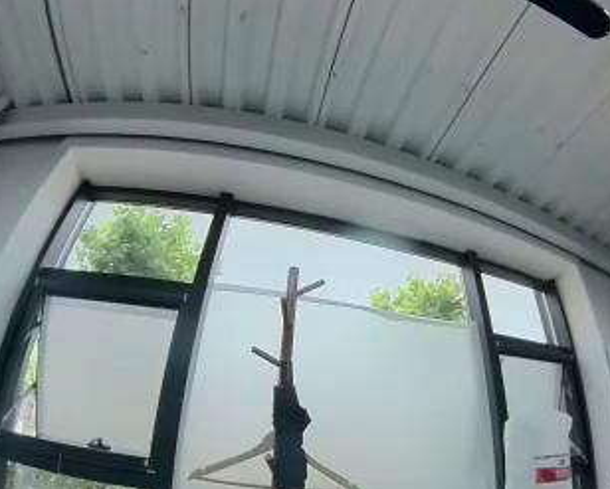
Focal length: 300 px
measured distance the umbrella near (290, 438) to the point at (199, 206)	156 cm.
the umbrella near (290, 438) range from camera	56 cm.
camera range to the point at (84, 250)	163 cm.
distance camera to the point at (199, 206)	185 cm.
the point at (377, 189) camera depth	174 cm.
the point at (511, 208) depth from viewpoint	180 cm.
